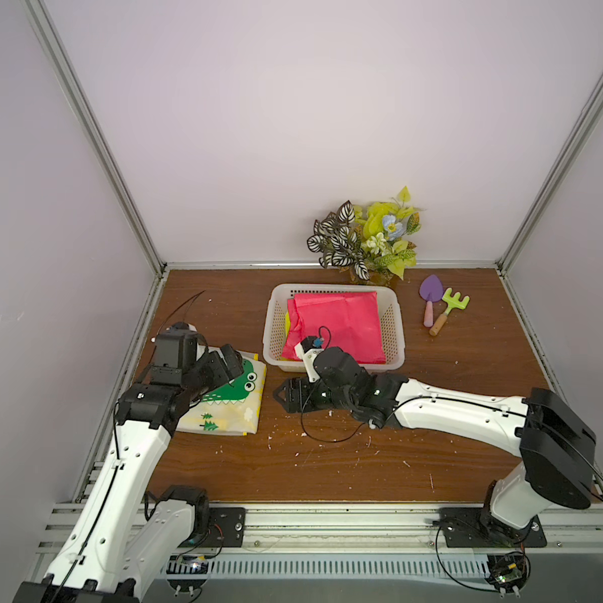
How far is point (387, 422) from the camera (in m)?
0.590
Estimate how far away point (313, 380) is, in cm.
71.4
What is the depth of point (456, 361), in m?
0.996
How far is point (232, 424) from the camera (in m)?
0.866
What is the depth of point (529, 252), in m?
1.168
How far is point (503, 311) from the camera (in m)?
1.119
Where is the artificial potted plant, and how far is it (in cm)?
(373, 242), 96.0 cm
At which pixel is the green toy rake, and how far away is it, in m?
(451, 300), 1.134 m
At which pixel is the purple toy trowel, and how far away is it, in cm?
(431, 289), 115.9 cm
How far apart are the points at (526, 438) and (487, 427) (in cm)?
4.8
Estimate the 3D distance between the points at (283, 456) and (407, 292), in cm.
64.0
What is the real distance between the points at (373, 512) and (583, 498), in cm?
45.9
